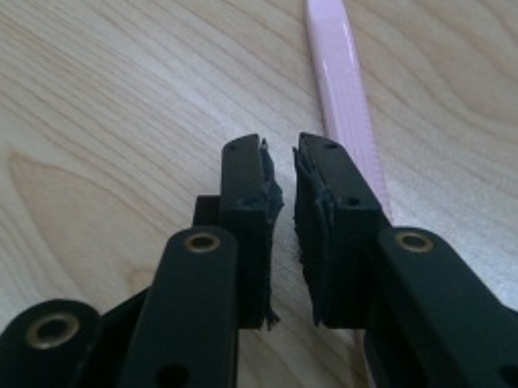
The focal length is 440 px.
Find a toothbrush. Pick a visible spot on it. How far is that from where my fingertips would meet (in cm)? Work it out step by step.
Where the fingertips would meet: pixel (275, 171), depth ≈ 11.2 cm
Toothbrush: pixel (342, 98), depth ≈ 12.9 cm
Ahead = object depth − fingertip depth = 12.9 − 11.2 = 1.7 cm
Right of the fingertips ≈ 2.1 cm
Down from the fingertips ≈ -2.0 cm
Total distance = √(ahead² + right² + down²) = √(1.7² + 2.1² + (-2.0)²) = 3.4 cm
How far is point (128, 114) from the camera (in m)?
0.140
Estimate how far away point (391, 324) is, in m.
0.069
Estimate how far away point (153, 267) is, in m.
0.119
